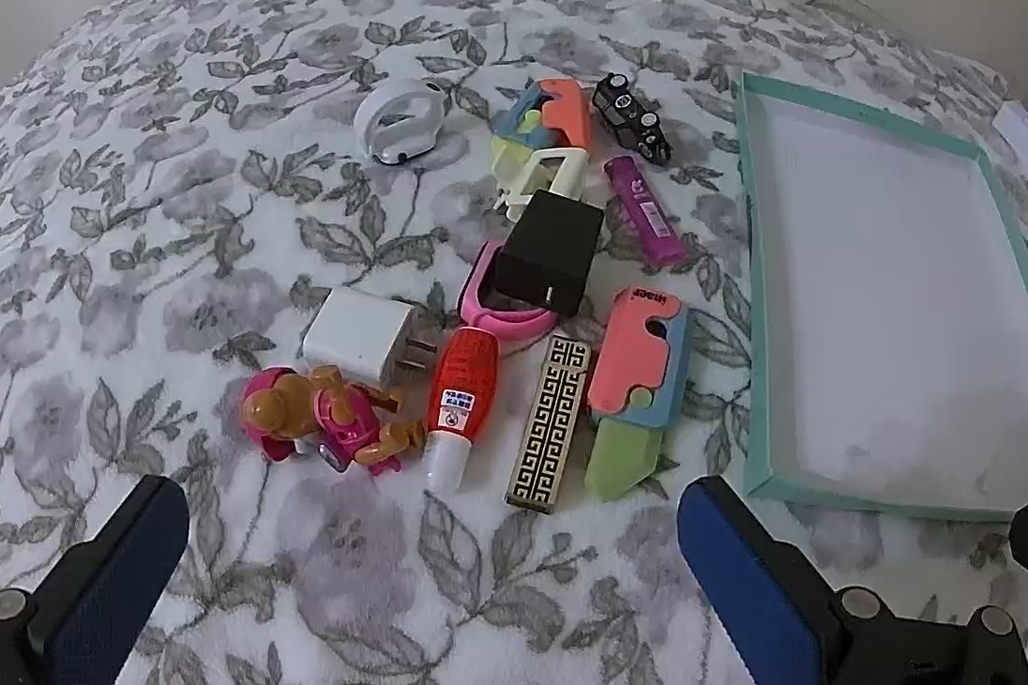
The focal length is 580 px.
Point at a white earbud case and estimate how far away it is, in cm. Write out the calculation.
Pixel: (400, 127)
Opposite edges: (381, 163), (415, 78)
Span in the image = sqrt((415 - 381)^2 + (163 - 78)^2) = 92 px
True span: about 5.9 cm
Depth = focal length * true span / span in the image = 580 * 5.9 / 92 = 37.2 cm
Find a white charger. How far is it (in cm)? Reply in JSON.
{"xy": [354, 340], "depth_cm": 26.7}
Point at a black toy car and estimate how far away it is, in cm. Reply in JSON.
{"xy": [632, 117], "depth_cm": 33.0}
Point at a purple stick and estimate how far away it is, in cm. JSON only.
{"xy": [645, 211], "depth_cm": 30.8}
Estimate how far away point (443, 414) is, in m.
0.25
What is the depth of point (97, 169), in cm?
42.4
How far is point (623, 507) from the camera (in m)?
0.23
